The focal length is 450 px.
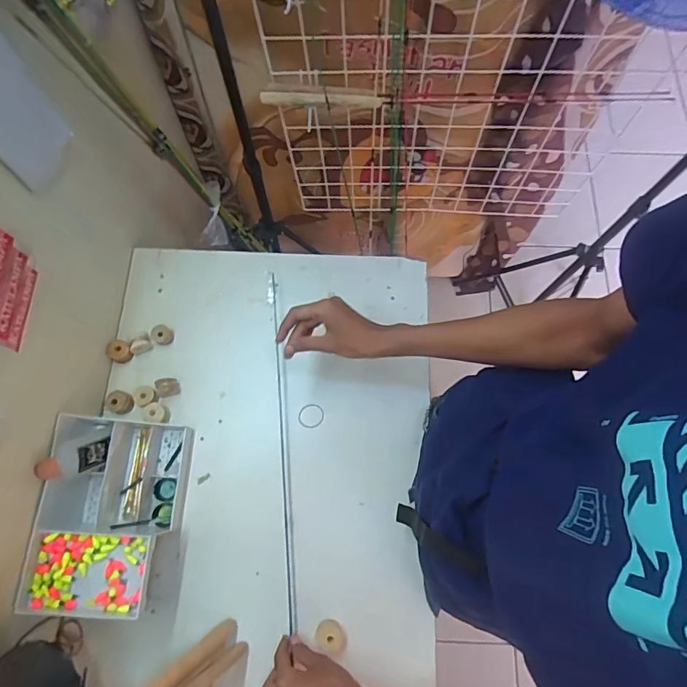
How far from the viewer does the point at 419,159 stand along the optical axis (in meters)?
0.927

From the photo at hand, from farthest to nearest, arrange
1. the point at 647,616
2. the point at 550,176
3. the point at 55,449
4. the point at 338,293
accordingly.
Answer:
the point at 550,176 > the point at 338,293 > the point at 55,449 > the point at 647,616

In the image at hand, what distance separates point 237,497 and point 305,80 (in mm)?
644

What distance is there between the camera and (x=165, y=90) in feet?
2.837

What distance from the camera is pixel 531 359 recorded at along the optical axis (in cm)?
48.2

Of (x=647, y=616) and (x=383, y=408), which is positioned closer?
(x=647, y=616)

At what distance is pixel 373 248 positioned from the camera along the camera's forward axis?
1344 mm

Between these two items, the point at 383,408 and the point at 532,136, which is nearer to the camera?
the point at 383,408

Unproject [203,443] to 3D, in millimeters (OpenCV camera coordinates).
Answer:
(-206, 147, 667)

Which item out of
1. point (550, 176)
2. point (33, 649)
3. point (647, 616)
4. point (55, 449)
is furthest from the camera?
point (550, 176)

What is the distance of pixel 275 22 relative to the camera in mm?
617

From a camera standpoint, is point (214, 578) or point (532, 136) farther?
point (532, 136)

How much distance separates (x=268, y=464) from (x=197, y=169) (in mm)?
718

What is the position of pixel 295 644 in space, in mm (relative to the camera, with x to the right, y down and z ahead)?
(-60, 376, 565)

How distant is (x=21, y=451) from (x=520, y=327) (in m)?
0.604

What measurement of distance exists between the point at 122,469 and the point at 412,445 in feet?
1.404

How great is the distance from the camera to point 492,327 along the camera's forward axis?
1.628 ft

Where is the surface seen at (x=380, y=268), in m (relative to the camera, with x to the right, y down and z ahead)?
(0.061, -0.124, 0.745)

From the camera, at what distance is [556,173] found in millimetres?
912

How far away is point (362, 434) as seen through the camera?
68.4 centimetres

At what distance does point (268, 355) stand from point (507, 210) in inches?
26.37

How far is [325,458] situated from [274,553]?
6.15 inches

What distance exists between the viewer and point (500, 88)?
0.713 meters
